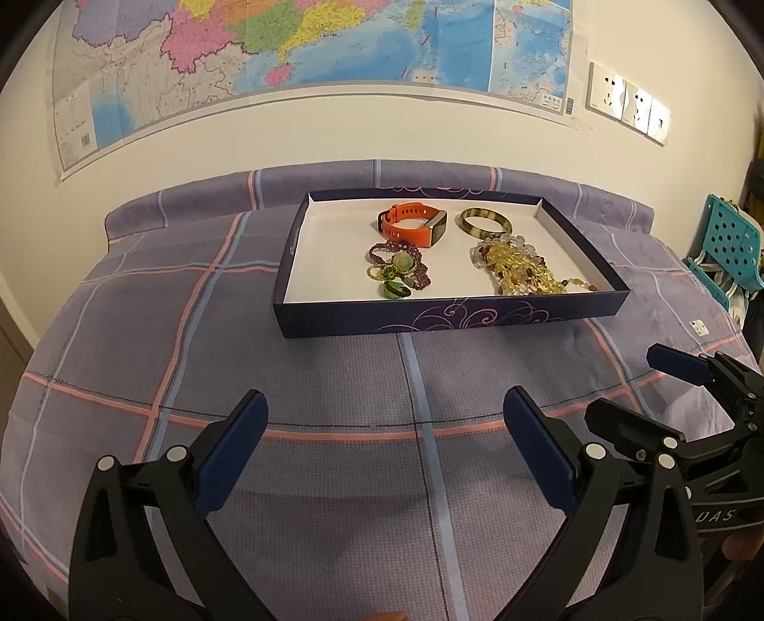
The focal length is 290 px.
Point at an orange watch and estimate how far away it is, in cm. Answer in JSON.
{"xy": [430, 231], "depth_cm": 25.9}
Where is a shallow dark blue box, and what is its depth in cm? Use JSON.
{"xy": [301, 320], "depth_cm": 18.3}
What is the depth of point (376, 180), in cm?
36.0
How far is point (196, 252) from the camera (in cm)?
26.5
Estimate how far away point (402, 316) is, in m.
0.19
